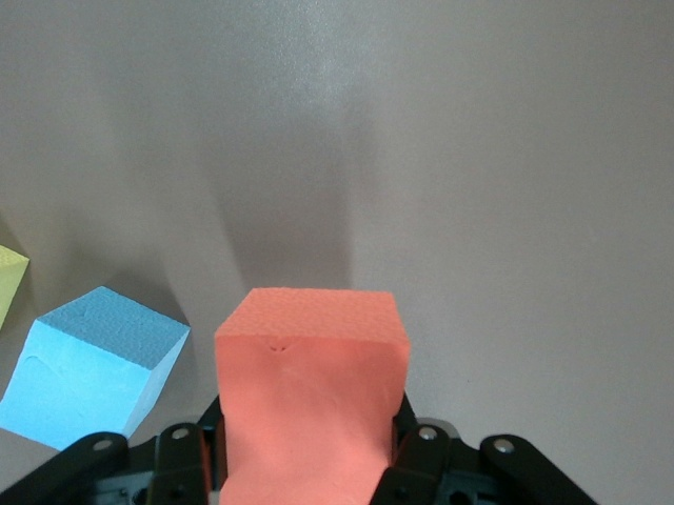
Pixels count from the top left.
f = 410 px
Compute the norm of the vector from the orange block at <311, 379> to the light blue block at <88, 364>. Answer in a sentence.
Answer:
From the orange block at <311, 379> to the light blue block at <88, 364> it is 0.134 metres.
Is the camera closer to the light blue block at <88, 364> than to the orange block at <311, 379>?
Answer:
nope
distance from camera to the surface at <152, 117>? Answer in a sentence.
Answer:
Relative to the camera, the surface at <152, 117> sits at a depth of 0.231 metres.
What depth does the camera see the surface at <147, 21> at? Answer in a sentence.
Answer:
Measured from the camera, the surface at <147, 21> is 0.222 metres away.
